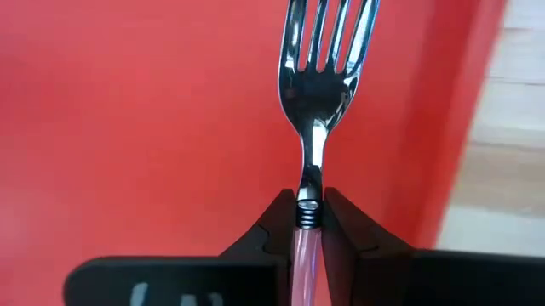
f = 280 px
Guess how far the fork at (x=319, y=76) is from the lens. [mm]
Roughly 94 millimetres.
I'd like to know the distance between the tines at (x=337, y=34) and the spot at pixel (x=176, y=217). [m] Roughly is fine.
approx 0.14 metres
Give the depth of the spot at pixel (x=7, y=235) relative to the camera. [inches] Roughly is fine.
Close to 8 inches.
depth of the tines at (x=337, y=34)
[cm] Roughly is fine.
The camera is 9 centimetres from the tines at (x=337, y=34).
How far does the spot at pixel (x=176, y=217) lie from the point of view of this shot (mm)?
Approximately 168 millimetres.
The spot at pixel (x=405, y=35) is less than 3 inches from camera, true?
no
